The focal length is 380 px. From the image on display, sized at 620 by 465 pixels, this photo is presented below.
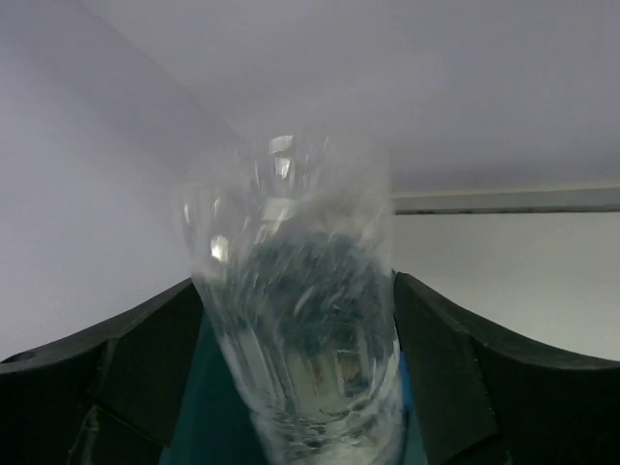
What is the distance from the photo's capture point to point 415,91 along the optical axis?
381mm

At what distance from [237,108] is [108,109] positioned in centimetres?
16.0

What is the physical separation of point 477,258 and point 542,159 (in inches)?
5.07

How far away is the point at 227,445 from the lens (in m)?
0.303

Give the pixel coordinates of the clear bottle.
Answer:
(291, 320)

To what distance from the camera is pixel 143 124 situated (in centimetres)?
49.5

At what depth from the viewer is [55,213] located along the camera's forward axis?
1.408 feet

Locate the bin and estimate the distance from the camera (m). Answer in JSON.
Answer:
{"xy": [189, 426], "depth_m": 0.287}

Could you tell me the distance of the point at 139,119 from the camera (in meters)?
0.491

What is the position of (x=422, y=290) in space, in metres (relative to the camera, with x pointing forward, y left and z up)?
(0.124, -0.036, -0.018)

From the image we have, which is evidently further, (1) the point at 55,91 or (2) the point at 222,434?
(1) the point at 55,91

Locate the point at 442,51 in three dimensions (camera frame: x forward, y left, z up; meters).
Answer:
(0.329, -0.113, 0.159)

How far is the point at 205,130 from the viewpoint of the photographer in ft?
1.829

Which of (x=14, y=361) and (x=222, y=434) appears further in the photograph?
(x=222, y=434)

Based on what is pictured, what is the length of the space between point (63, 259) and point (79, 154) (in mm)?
123

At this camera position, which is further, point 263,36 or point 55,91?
point 55,91

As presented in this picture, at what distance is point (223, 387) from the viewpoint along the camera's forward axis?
1.026 feet

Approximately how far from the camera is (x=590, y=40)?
0.908 feet

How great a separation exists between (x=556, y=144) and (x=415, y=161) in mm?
158
